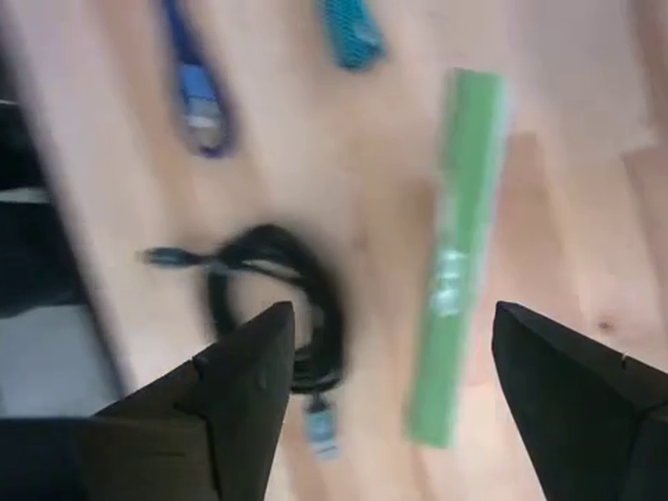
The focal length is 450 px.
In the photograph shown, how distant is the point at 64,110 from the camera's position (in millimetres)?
284

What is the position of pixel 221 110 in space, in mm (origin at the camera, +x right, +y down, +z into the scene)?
(-59, -75, 245)

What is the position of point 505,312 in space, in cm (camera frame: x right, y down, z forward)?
(3.9, 1.4, 10.0)

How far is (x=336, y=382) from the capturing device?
24.7cm

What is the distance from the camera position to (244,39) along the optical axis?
234 millimetres

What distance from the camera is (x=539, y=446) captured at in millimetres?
84

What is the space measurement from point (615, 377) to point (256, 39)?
22.4cm

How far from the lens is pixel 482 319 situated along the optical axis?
0.218 meters

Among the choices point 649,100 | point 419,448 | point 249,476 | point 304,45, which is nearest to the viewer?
point 249,476

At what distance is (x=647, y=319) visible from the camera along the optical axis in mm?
191

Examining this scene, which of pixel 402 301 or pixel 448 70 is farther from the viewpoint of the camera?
pixel 402 301

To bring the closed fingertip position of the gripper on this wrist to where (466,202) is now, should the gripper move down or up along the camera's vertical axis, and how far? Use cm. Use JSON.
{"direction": "up", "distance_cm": 3.2}

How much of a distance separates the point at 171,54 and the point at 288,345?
0.212 meters

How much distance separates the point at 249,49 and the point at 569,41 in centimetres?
15.2

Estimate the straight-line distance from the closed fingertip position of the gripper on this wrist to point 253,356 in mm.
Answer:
44

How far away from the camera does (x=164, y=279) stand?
28.3 cm

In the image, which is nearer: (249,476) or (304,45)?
(249,476)

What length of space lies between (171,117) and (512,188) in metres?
0.187

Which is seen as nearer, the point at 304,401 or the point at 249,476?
the point at 249,476

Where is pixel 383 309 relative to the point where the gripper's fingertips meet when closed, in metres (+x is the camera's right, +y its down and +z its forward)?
(0.009, 0.013, 0.128)

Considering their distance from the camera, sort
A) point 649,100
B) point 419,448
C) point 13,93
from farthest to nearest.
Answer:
point 13,93 > point 419,448 > point 649,100

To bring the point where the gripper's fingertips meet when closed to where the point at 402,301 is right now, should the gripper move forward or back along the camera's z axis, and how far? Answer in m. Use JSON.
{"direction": "forward", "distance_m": 0.123}

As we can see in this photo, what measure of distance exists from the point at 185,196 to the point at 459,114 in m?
0.187

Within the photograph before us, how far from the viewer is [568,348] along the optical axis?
0.079 metres

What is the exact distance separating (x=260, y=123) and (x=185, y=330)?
0.136m

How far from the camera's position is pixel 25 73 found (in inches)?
11.36

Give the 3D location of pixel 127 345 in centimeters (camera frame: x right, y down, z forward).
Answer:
(-13.5, 6.3, 30.5)
